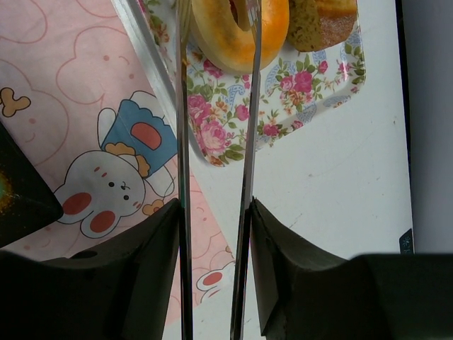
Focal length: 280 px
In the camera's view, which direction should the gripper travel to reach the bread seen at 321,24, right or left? Right.
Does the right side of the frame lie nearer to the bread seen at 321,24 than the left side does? Yes.
